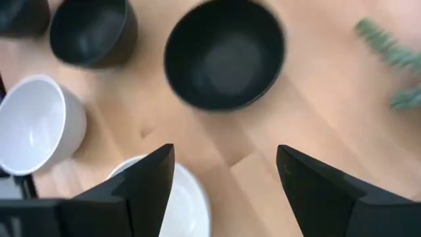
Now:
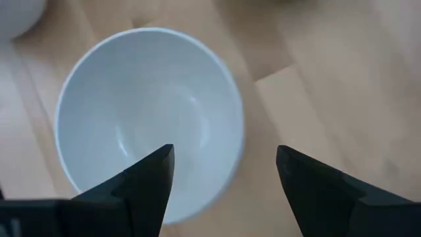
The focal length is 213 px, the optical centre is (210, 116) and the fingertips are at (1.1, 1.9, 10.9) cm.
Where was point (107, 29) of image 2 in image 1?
[126, 144]
